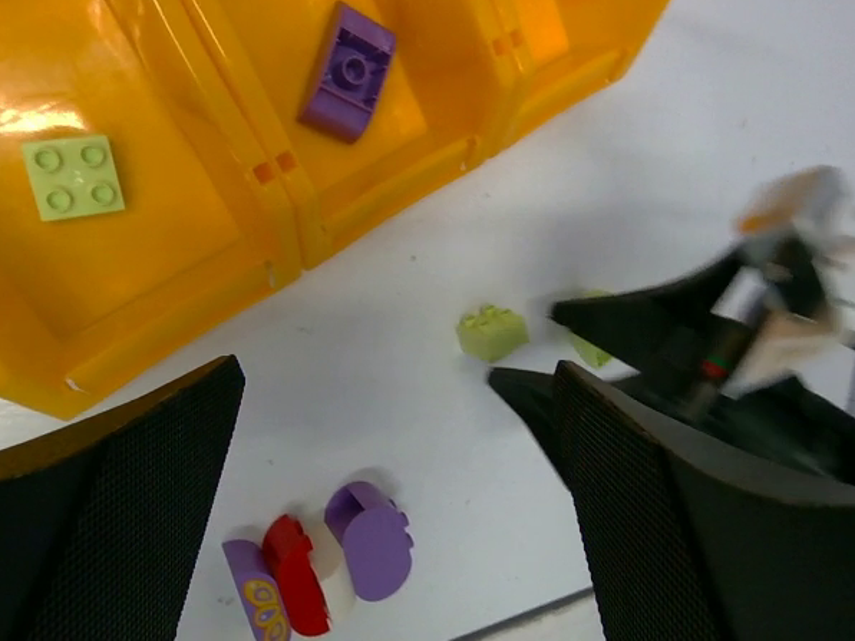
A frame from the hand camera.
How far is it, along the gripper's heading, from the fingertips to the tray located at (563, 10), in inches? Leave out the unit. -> 11.1
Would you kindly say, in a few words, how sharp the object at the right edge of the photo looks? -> Noticeably blurred
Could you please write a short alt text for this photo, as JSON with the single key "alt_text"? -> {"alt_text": "Toy bricks lying on a table and inside open bins, seen from above with dark gripper fingers in view"}
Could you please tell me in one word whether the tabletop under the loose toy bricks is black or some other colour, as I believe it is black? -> White
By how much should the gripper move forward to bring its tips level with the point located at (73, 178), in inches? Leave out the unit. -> 3.9
